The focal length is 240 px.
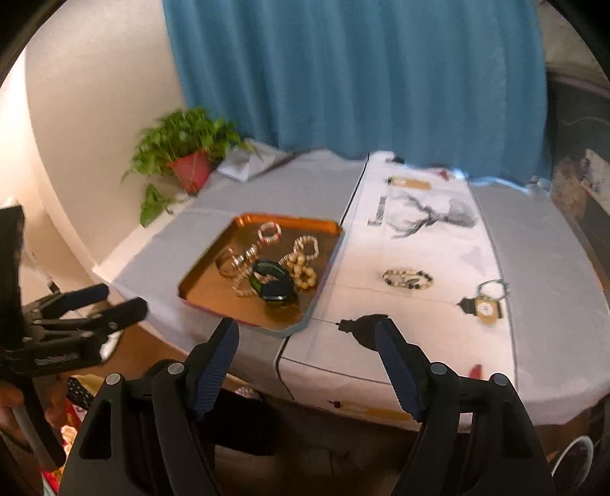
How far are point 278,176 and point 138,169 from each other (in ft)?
1.492

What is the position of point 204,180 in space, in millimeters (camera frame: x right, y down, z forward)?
(-332, -255, 690)

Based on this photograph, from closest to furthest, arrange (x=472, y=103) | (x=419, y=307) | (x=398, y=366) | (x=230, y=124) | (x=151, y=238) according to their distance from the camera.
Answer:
(x=398, y=366) < (x=419, y=307) < (x=472, y=103) < (x=151, y=238) < (x=230, y=124)

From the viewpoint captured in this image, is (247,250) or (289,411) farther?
(289,411)

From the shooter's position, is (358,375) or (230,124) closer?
(358,375)

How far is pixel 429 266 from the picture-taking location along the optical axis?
0.345 metres

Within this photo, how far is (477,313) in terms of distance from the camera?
10.40 inches

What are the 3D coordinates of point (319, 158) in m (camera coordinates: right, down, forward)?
(0.047, -0.343, 0.760)

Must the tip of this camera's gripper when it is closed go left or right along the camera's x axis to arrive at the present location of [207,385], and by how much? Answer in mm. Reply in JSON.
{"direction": "left", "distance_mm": 37}

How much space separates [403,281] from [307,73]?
679 mm

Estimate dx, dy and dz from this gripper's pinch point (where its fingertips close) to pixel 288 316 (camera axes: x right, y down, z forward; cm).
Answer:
(-2.5, 4.5, 19.4)

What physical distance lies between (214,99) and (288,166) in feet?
1.260

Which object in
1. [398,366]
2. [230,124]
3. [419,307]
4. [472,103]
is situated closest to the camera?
[398,366]

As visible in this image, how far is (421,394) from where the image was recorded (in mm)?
63

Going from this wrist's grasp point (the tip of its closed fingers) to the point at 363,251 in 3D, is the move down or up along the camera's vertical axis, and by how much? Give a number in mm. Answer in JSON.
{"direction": "up", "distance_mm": 48}

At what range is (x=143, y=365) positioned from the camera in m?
0.806

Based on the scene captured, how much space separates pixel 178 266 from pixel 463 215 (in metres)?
0.628

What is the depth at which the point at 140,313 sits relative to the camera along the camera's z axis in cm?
13.8

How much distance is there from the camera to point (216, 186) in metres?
0.723

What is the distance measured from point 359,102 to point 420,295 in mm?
576

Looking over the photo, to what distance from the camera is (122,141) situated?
1.700 ft

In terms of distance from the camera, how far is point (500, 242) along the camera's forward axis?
351 millimetres

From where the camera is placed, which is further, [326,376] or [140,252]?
[140,252]

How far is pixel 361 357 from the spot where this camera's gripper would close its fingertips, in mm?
168

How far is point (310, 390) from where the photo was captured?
0.283 m

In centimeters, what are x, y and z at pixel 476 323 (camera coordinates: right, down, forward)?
(23.6, 9.1, 25.3)

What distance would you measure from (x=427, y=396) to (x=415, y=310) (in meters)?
0.258
